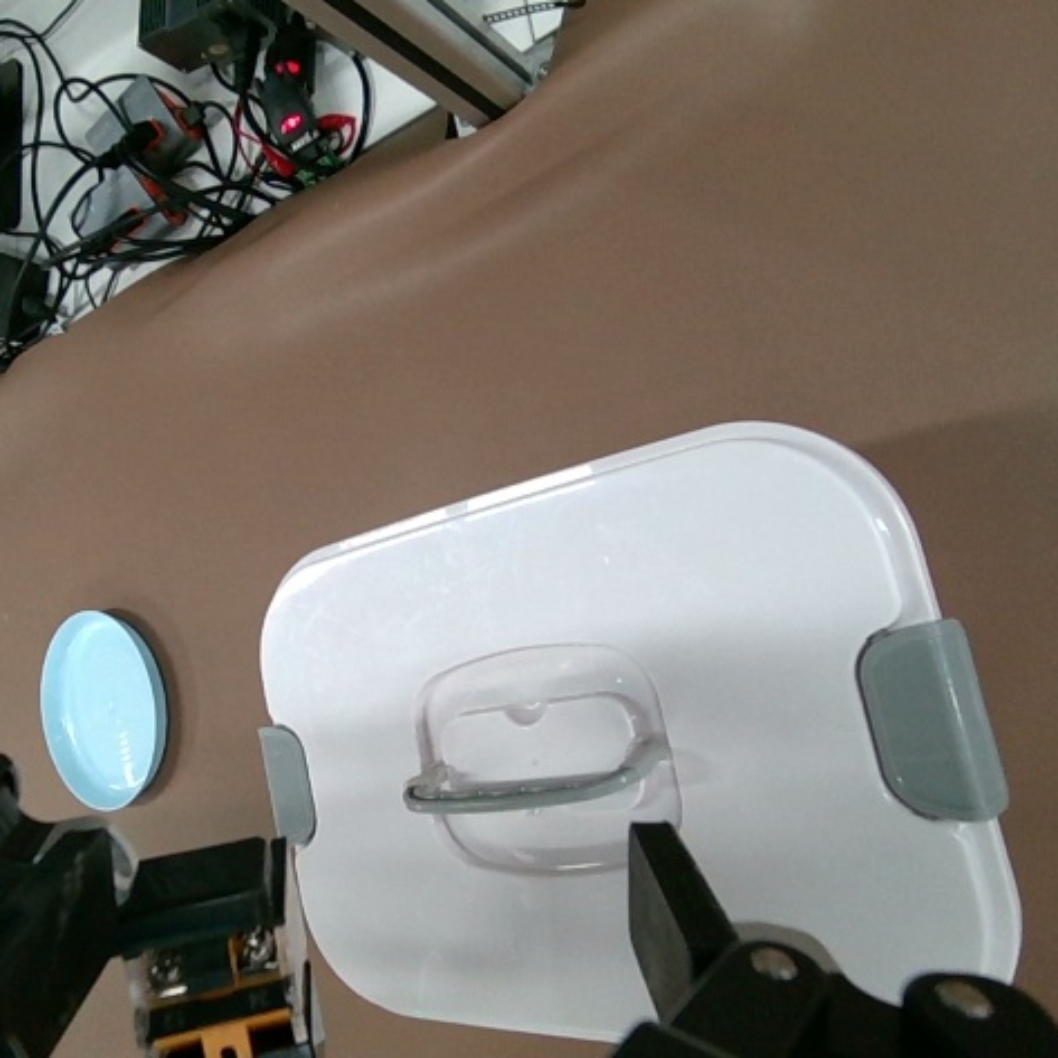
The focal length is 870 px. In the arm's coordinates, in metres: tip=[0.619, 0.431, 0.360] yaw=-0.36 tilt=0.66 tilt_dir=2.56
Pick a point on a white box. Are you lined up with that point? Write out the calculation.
White box: at (716, 587)
Spot straight below the gripper: (724, 684)
Error right in the picture ≈ -0.001 m
Error up in the picture ≈ 0.037 m
Picture right, in the arm's axes = (cos(yaw), sin(yaw)) = (cos(-0.36), sin(-0.36)) = (0.936, -0.352)
Picture up, in the arm's axes = (-sin(yaw), cos(yaw)) = (0.352, 0.936)
Move = error right × picture right + error up × picture up = -0.001 × (0.936, -0.352) + 0.037 × (0.352, 0.936) = (0.012, 0.035) m
Target = tip + move = (0.619, 0.431) + (0.012, 0.035) = (0.631, 0.466) m
Length of the move = √(0.012² + 0.035²) = 0.037 m
Lined up (within 0.02 m)? 0.037 ≥ 0.02, so no
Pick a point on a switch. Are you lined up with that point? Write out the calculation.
Switch: at (220, 996)
Spot straight below the gripper: (724, 684)
Error right in the picture ≈ -0.028 m
Error up in the picture ≈ -0.032 m
Picture right, in the arm's axes = (cos(yaw), sin(yaw)) = (cos(-0.36), sin(-0.36)) = (0.936, -0.352)
Picture up, in the arm's axes = (-sin(yaw), cos(yaw)) = (0.352, 0.936)
Move = error right × picture right + error up × picture up = -0.028 × (0.936, -0.352) + (-0.032) × (0.352, 0.936) = (-0.037, -0.020) m
Target = tip + move = (0.619, 0.431) + (-0.037, -0.020) = (0.582, 0.411) m
Length of the move = √((-0.037)² + (-0.020)²) = 0.042 m
Lined up (within 0.02 m)? 0.042 ≥ 0.02, so no
